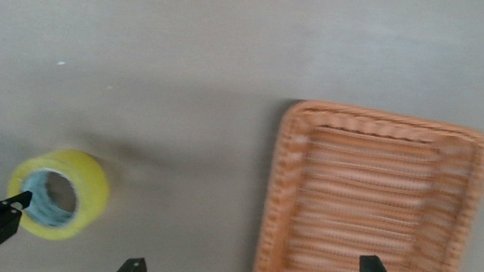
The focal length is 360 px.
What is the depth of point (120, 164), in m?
0.487
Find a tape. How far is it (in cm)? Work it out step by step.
Position in the image: (91, 178)
Edges: (44, 153), (77, 233)
Span in the image = sqrt((77 - 44)**2 + (233 - 153)**2) = 87 px
Real span ~ 11.0 cm
Distance from the camera = focal length * real span / span in the image = 360 * 11.0 / 87 = 45.5 cm
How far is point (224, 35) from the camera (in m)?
0.453
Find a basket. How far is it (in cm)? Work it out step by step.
Position in the image: (368, 214)
Edges: (262, 221), (461, 257)
Span in the image = sqrt((461 - 262)**2 + (257 - 221)**2) = 202 px
Real span ~ 24.6 cm
Distance from the camera = focal length * real span / span in the image = 360 * 24.6 / 202 = 43.8 cm
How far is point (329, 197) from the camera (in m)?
0.481
